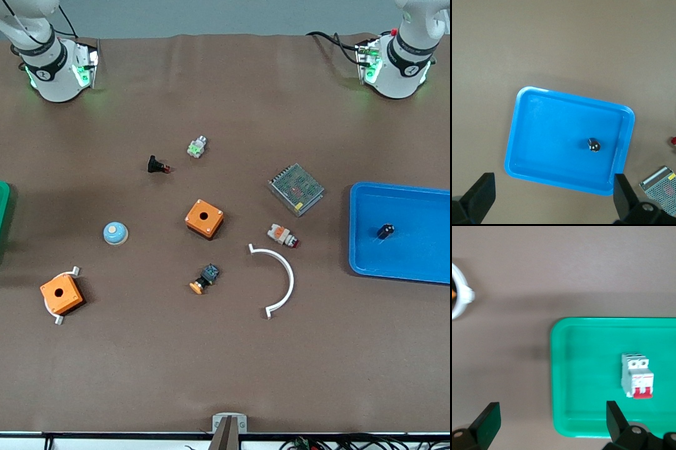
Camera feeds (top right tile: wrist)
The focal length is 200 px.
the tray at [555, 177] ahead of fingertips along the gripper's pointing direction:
41.2 cm
